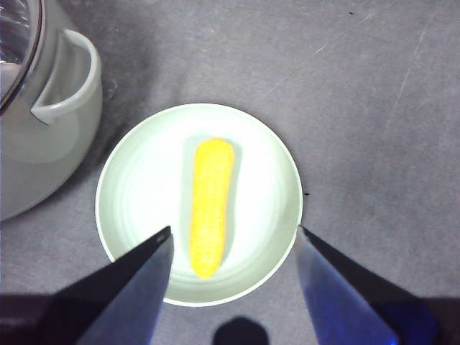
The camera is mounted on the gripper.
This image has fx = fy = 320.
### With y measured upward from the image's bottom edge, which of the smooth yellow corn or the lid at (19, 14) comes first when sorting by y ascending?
the smooth yellow corn

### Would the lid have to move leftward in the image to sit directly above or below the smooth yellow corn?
no

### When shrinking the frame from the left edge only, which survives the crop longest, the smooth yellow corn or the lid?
the smooth yellow corn

